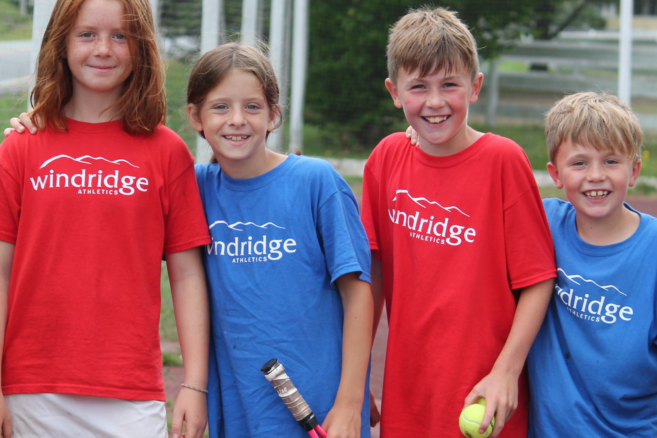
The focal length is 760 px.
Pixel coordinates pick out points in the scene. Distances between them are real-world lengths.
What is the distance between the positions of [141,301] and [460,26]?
124 cm

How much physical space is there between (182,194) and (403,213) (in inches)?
25.8

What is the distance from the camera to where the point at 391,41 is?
7.92 ft

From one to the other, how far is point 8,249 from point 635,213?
70.5 inches

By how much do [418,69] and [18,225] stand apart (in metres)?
1.21

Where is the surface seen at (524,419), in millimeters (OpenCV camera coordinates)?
(588, 601, 2276)

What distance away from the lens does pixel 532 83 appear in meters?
16.9

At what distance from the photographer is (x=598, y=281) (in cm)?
217

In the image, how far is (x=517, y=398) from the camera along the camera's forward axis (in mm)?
2156

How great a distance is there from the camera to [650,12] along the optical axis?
39.1 meters

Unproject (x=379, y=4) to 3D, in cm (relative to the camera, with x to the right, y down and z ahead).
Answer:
(88, -370, 1314)

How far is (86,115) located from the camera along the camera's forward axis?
2.17 m

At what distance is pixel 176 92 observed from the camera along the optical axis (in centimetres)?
1083

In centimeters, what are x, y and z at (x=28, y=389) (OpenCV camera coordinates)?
(-81, 46, 206)

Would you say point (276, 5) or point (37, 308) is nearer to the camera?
point (37, 308)

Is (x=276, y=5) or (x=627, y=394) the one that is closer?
(x=627, y=394)

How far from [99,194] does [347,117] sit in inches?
462

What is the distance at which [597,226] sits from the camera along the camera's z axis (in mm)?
2252

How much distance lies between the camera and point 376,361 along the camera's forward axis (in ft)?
16.1

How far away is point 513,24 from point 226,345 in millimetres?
14035
